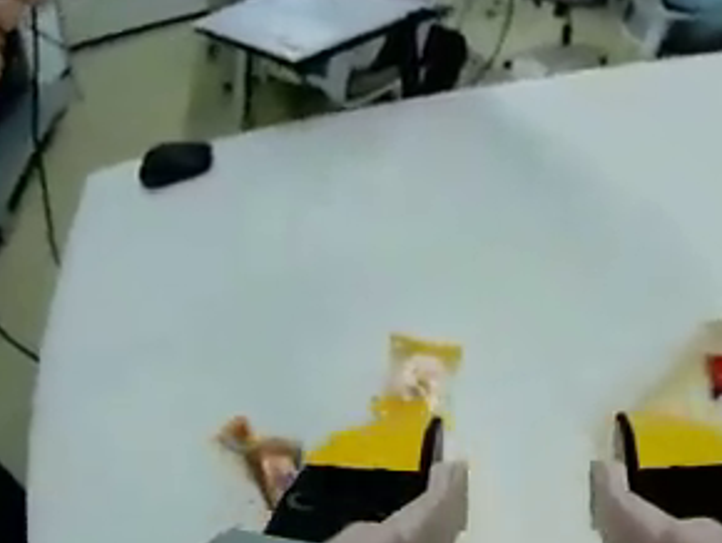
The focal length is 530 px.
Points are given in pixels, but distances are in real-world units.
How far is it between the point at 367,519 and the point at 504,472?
25.2cm

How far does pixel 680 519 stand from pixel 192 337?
401 mm

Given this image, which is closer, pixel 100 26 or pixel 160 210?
pixel 160 210

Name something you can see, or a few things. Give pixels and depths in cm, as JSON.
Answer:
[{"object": "black mouse", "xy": [178, 163], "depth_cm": 59.5}, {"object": "yellow wrapped candy", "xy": [421, 364], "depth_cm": 35.1}]

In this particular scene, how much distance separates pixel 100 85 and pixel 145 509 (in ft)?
11.832

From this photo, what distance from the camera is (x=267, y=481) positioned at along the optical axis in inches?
11.92

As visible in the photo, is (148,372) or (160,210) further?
(160,210)

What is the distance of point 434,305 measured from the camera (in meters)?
0.414

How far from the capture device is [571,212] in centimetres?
47.2

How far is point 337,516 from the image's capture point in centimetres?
8.0

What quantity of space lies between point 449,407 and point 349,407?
68 millimetres

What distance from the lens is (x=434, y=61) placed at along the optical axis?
69.54 inches

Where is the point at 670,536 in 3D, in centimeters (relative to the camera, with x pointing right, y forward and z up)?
(4.0, 5.9, -4.1)

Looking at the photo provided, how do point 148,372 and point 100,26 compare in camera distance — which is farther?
point 100,26

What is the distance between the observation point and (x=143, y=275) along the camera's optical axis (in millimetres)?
487

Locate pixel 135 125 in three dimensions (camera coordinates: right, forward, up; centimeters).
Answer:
(-127.1, 262.4, 69.8)

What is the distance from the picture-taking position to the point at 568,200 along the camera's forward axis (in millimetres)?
485

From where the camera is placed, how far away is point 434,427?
109 millimetres
